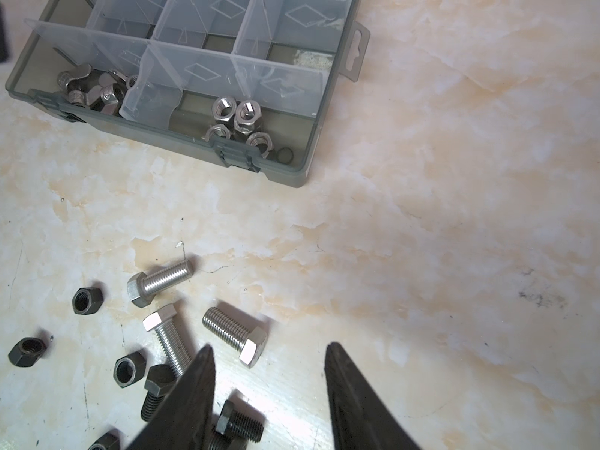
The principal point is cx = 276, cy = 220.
With x right, y down, z forward as the camera axes, give the position of the black screws relative to the gripper's fingertips in inches.
-0.8, 3.4, 3.3
Report x, y, z in inches for the black nuts, relative to the camera, with axes x right, y down, z forward.
-6.6, 2.9, 9.1
